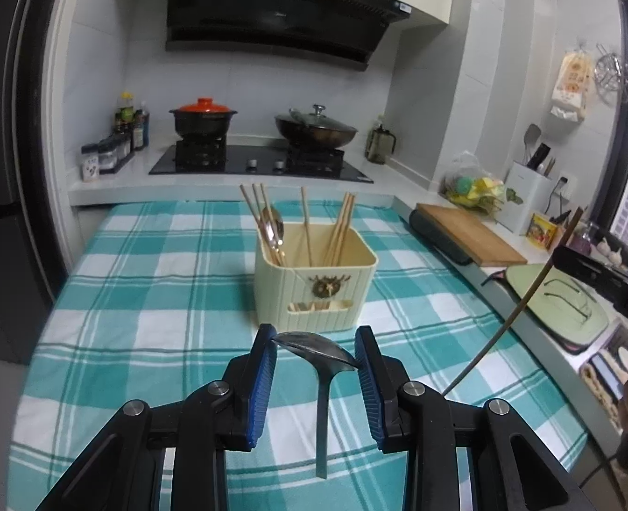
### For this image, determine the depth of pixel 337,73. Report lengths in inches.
45.9

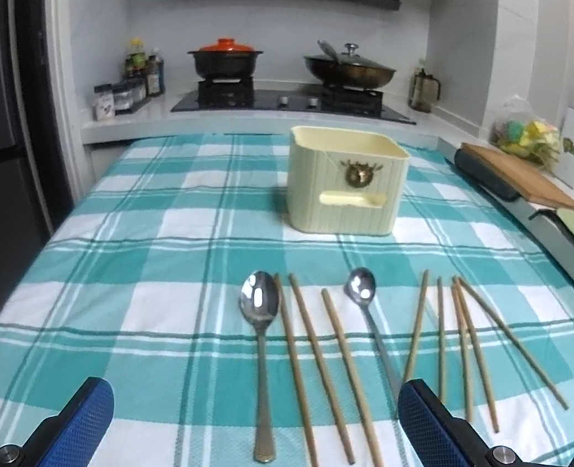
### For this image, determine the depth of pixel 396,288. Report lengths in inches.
15.7

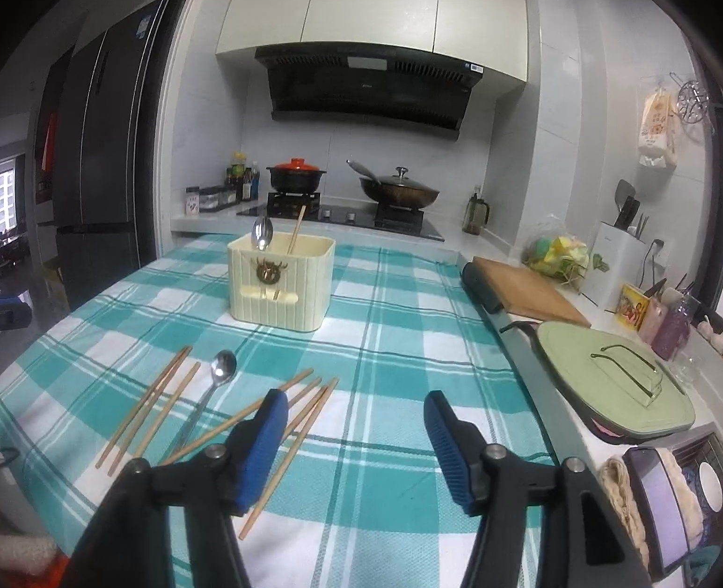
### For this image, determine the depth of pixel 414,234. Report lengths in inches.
38.3

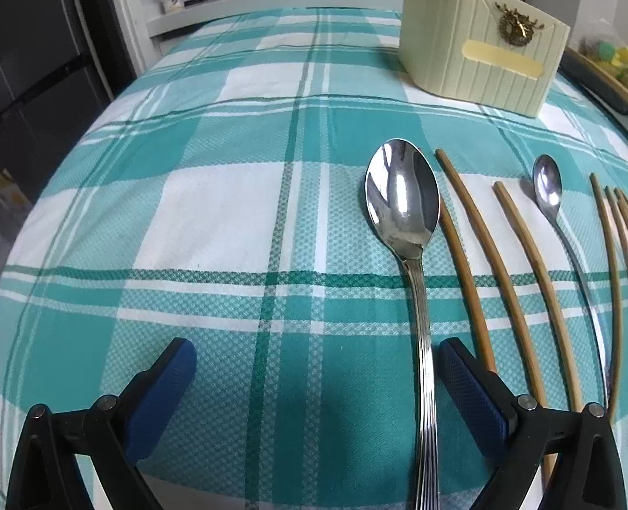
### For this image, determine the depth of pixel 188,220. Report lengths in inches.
5.9

